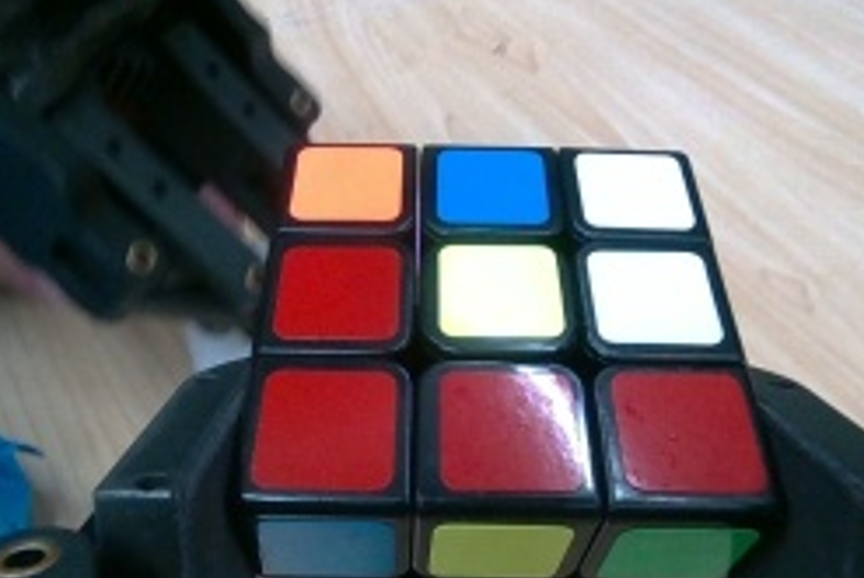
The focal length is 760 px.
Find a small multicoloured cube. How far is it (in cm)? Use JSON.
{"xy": [508, 492], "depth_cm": 6.7}
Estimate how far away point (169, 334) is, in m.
0.22
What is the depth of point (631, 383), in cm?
7.4
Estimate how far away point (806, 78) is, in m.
0.33
